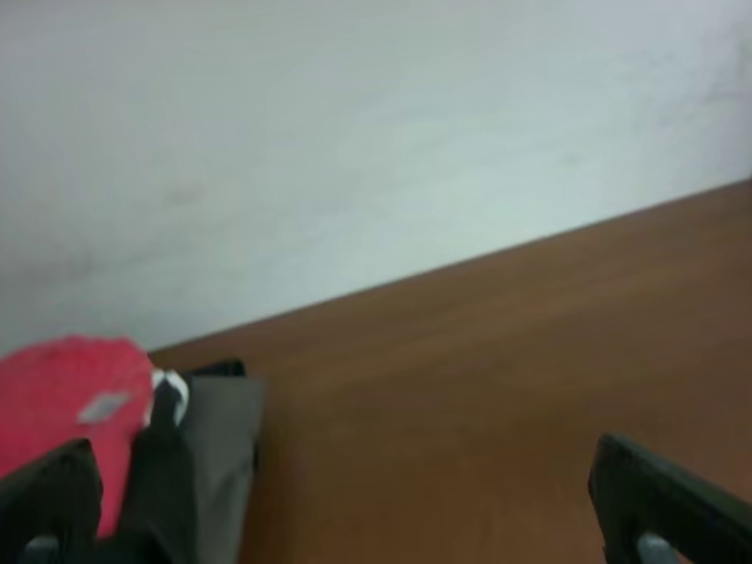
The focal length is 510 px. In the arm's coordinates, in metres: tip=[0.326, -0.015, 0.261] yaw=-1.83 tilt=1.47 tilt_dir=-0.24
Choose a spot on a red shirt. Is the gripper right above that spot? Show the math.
Red shirt: at (3, 423)
Where the gripper would land: below the picture
Offset right in the picture ~ -0.236 m
Offset up in the picture ~ 0.153 m
Picture right, in the arm's axes = (cos(yaw), sin(yaw)) = (cos(-1.83), sin(-1.83)) = (-0.256, -0.967)
Picture up, in the arm's axes = (-sin(yaw), cos(yaw)) = (0.967, -0.256)
Move = offset right * picture right + offset up * picture up = -0.236 * (-0.256, -0.967) + 0.153 * (0.967, -0.256) = (0.208, 0.189) m
Goal = tip + move = (0.326, -0.015) + (0.208, 0.189) = (0.534, 0.174) m
Length of the move = sqrt(0.208**2 + 0.189**2) = 0.281 m
Lined up (within 0.02 m)? 0.281 >= 0.02, so no
